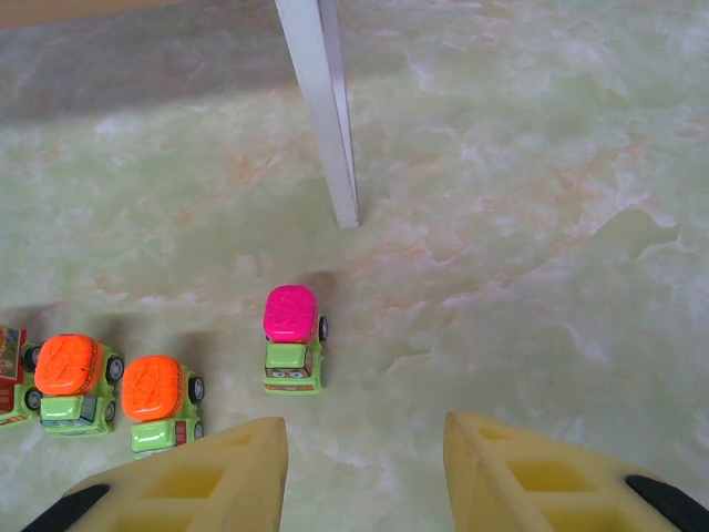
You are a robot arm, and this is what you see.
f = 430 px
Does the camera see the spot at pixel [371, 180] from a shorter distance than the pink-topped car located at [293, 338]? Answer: No.
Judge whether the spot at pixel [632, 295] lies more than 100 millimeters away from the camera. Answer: Yes.
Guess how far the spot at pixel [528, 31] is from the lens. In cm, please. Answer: Roughly 31.7 centimeters.
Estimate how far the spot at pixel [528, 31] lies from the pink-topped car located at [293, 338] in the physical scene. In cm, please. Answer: Roughly 28.4 centimeters.
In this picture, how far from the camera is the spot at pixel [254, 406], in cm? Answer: Roughly 22.7 centimeters.
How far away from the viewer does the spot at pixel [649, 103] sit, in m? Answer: Roughly 0.283 meters.
